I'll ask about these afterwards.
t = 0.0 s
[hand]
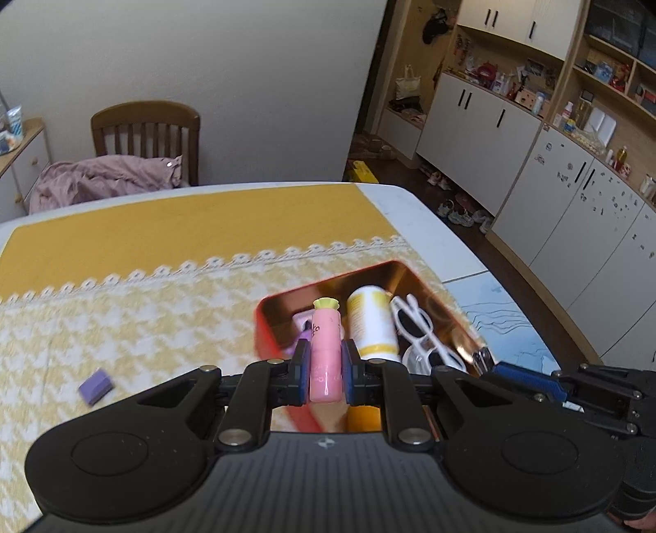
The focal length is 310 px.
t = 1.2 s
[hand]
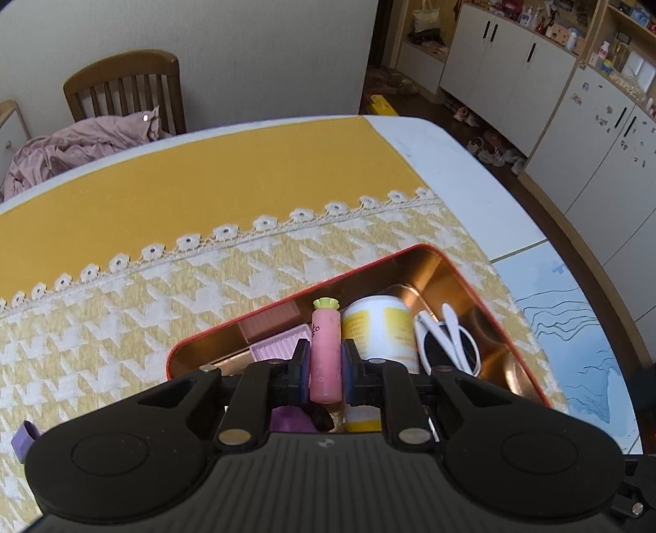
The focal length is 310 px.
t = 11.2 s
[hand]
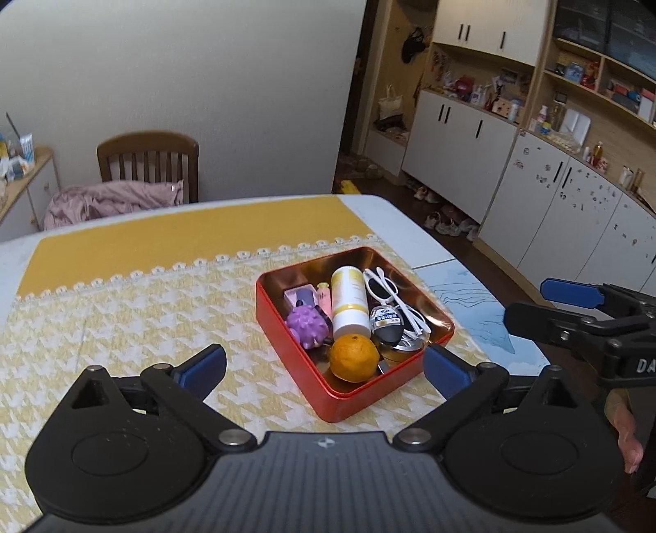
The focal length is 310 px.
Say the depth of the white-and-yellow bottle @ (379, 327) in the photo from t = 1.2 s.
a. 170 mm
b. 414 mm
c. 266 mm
a
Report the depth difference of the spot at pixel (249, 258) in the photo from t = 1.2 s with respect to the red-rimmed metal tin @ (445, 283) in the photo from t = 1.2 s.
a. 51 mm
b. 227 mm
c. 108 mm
a
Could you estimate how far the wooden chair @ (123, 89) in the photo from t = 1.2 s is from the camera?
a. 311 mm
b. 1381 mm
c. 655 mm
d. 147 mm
c
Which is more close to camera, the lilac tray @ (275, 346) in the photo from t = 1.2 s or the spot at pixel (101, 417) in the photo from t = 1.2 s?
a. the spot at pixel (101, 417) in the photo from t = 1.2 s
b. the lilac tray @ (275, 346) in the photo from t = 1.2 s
a
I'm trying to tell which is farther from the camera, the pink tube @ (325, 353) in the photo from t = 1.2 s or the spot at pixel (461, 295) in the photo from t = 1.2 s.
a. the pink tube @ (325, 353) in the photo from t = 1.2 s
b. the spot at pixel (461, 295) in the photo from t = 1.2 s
b
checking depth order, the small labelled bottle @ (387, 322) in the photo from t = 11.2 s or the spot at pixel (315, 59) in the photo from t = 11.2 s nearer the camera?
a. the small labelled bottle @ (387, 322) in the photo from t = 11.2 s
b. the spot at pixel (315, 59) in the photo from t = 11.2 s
a
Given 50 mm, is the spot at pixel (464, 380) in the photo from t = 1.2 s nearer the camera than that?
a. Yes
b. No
b
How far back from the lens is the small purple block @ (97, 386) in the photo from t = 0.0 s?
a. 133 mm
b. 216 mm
b
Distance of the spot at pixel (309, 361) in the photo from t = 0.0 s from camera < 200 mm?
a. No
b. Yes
b
